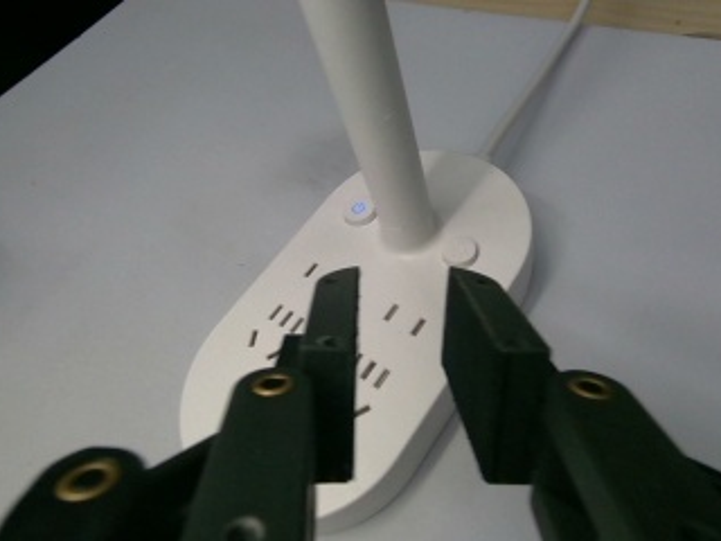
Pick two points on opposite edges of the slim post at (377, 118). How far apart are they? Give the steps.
True size ~ 2.0 cm
Edges: (348, 128), (408, 108)
Apparent size = sqrt((408 - 348)**2 + (128 - 108)**2) = 63 px
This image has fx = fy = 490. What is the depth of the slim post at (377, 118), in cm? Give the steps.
Distance from the camera = focal length * true size / apparent size = 490 * 2.0 / 63 = 15.6 cm
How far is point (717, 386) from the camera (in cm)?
17.2
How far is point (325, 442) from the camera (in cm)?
7.6
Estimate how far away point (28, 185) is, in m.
0.380
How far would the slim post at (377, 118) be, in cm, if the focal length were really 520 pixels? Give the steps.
Distance from the camera = focal length * true size / apparent size = 520 * 2.0 / 63 = 16.5 cm
